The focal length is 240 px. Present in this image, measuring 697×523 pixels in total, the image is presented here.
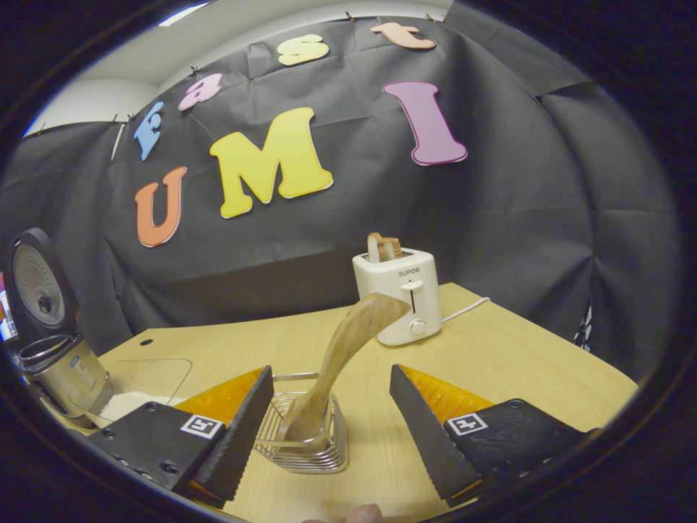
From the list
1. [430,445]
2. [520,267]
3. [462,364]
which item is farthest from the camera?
[520,267]

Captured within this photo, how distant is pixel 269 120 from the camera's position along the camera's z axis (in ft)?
1.940

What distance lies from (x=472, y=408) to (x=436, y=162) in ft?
2.029

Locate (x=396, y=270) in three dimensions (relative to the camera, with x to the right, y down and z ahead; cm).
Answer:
(7.8, 1.5, 38.0)

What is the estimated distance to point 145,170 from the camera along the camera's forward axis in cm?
68.2

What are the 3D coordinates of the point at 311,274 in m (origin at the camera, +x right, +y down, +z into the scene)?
(-0.101, 0.040, 0.644)

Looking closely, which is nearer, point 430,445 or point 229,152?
point 430,445

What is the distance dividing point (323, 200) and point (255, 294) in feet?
1.207

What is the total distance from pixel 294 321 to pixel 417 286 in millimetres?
376

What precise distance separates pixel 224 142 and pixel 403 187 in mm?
583

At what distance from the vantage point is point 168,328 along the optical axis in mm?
712

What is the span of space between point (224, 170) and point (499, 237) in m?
0.832

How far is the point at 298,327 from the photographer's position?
56.3 centimetres

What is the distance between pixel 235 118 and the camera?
0.608m

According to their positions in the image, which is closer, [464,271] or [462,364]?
[462,364]

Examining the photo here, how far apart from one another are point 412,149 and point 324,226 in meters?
0.333

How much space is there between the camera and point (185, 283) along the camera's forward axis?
2.292 ft

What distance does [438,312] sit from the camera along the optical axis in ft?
1.284

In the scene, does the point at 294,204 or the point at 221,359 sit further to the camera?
the point at 294,204

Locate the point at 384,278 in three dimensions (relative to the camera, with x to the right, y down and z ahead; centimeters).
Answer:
(5.8, 3.0, 38.1)

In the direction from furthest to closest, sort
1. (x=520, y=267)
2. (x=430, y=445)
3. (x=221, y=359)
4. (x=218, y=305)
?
1. (x=218, y=305)
2. (x=520, y=267)
3. (x=221, y=359)
4. (x=430, y=445)

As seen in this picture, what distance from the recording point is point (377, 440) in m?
0.180

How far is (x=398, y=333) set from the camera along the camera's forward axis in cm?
38.2
